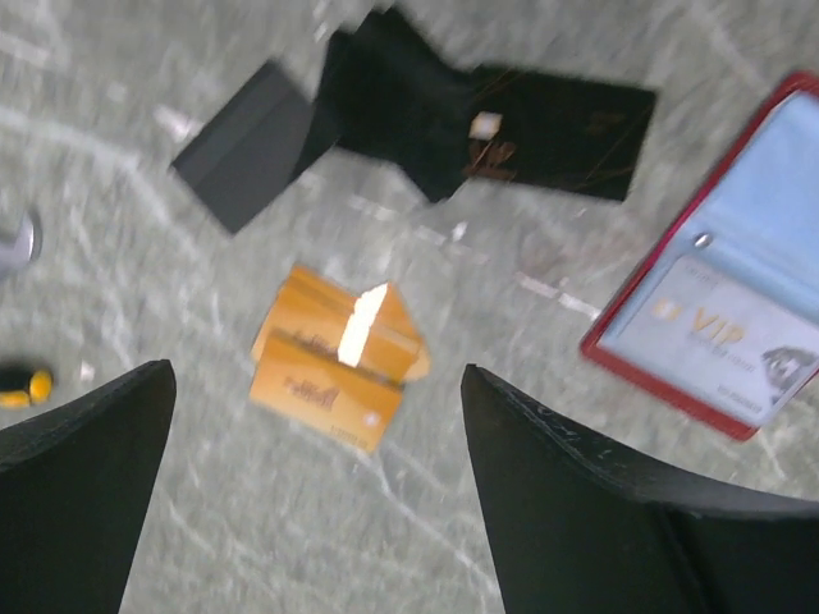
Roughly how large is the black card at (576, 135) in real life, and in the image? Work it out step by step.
Physical size ≈ 8.1 cm
Edges: (473, 119), (641, 146)
Size in the image = √((641 - 473)² + (146 - 119)²) = 170 px
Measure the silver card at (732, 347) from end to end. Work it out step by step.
Physical size ≈ 9.0 cm
Edges: (645, 300), (802, 385)
Size in the image = √((802 - 645)² + (385 - 300)²) = 179 px
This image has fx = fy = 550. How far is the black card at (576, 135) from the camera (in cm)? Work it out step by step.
Distance = focal length · physical size / size in the image = 550 · 8.1 / 170 = 26.2 cm
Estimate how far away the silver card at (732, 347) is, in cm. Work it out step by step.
Distance = focal length · physical size / size in the image = 550 · 9.0 / 179 = 27.7 cm
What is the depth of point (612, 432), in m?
0.314
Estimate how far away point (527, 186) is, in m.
0.275
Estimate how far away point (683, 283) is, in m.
0.270
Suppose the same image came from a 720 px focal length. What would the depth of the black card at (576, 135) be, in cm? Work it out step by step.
Distance = focal length · physical size / size in the image = 720 · 8.1 / 170 = 34.3 cm
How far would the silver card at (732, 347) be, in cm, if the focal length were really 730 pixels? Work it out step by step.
Distance = focal length · physical size / size in the image = 730 · 9.0 / 179 = 36.7 cm
